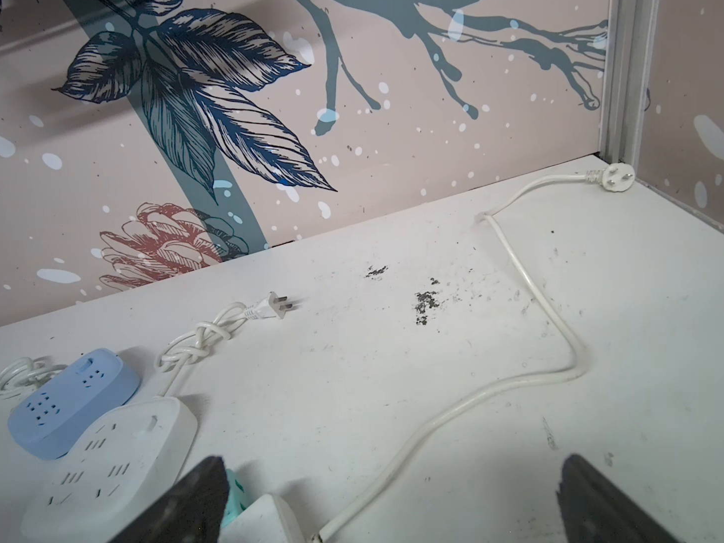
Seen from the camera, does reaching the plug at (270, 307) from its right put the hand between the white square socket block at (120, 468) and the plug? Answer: no
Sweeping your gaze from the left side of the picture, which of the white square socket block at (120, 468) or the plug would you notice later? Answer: the plug
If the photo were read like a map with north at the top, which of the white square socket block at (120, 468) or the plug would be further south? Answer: the white square socket block
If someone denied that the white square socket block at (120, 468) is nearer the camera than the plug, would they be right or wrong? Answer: wrong
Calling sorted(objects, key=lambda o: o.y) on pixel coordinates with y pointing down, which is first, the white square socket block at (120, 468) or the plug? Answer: the plug
